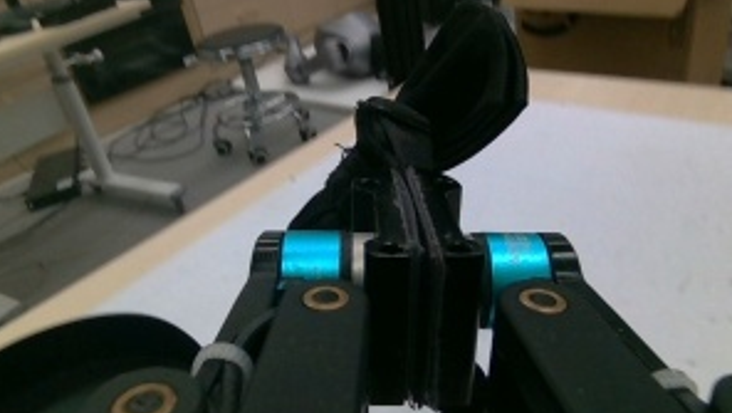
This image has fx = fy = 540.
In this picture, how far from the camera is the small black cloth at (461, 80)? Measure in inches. around 4.8 in
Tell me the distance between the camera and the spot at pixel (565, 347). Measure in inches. around 2.5 in
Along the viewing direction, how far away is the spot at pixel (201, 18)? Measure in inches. around 102.7 in
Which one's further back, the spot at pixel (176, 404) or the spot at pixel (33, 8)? the spot at pixel (33, 8)
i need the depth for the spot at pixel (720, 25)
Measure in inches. around 58.2 in
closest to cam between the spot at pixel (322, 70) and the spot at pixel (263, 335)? the spot at pixel (263, 335)
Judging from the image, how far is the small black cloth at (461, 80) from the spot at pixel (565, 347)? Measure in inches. around 2.9 in
